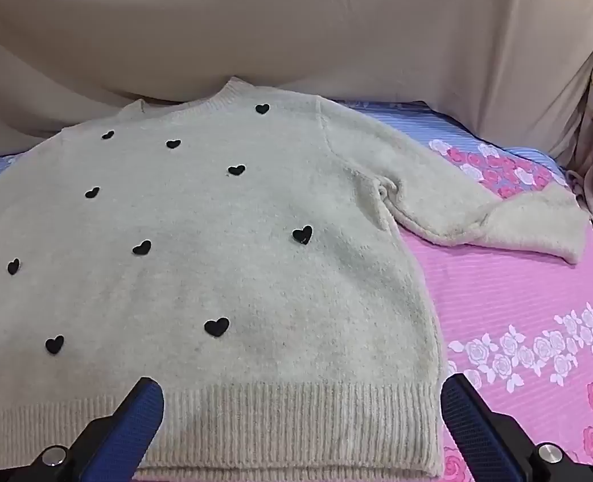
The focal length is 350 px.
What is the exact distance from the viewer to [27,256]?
287 millimetres

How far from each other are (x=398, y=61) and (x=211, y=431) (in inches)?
18.74

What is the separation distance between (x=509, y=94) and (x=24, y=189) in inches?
27.26

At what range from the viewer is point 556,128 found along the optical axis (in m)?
0.448

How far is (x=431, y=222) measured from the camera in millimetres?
340

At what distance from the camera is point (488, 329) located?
10.38 inches

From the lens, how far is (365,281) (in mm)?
282

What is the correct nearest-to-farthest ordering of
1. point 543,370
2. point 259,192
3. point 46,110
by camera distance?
point 543,370 → point 259,192 → point 46,110

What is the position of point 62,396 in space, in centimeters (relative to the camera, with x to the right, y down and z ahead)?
(-17.6, 10.9, 19.9)

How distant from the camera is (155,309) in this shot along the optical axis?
0.847 feet

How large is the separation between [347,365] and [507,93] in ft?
1.478

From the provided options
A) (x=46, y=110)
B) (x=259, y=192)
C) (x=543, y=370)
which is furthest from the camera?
(x=46, y=110)

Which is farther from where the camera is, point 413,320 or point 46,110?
point 46,110

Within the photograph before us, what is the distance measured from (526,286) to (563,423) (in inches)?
5.67

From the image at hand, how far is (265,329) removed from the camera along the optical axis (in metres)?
0.249

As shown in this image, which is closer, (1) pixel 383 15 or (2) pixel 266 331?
(2) pixel 266 331

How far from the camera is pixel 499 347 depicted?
251mm

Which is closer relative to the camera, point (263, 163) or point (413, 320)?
point (413, 320)

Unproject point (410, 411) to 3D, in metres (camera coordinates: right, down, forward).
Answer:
(0.077, 0.113, 0.206)

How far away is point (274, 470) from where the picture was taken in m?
0.181

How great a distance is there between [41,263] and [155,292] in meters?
0.141

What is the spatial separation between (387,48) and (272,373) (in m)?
0.419

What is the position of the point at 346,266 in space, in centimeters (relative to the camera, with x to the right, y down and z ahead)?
(4.2, 2.1, 29.3)
